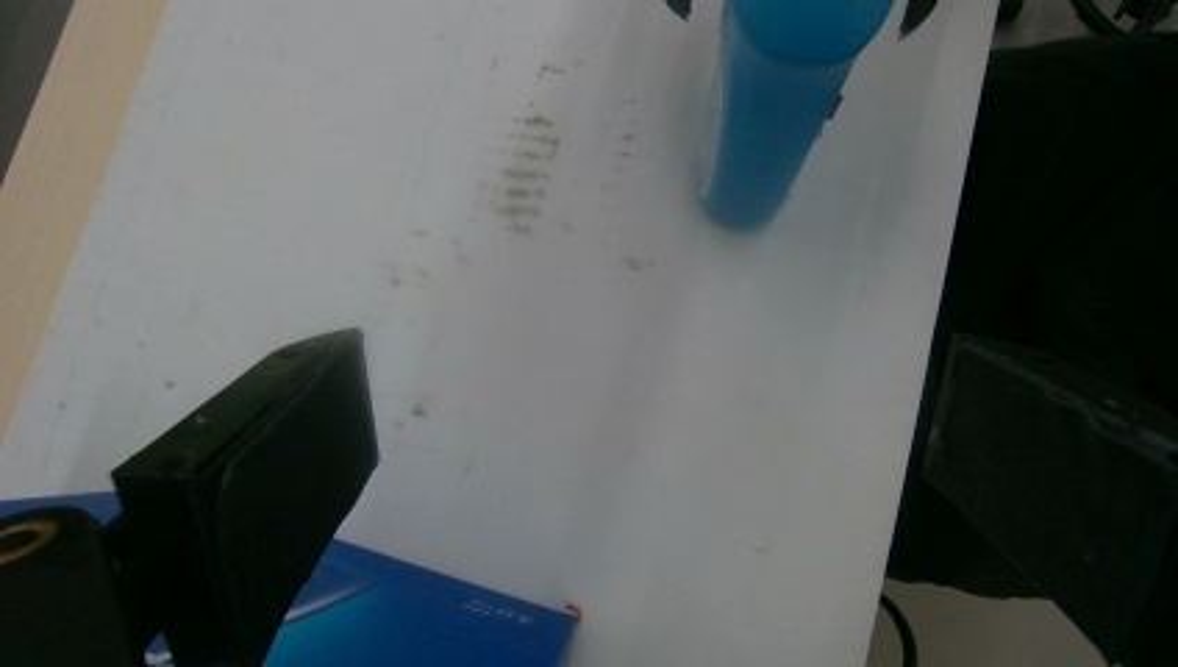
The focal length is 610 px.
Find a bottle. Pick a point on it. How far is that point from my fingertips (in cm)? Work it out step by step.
Where the fingertips would meet: at (640, 373), depth ≈ 11.4 cm
Bottle: at (790, 40), depth ≈ 18.4 cm
Ahead = object depth - fingertip depth = 18.4 - 11.4 = 7.0 cm
Right of the fingertips ≈ 5.2 cm
Down from the fingertips ≈ -9.7 cm
Total distance = sqrt(ahead^2 + right^2 + down^2) = sqrt(7.0^2 + 5.2^2 + (-9.7)^2) = 13.0 cm
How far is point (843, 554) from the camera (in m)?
0.30
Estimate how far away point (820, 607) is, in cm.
30.1
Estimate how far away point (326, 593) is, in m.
0.27
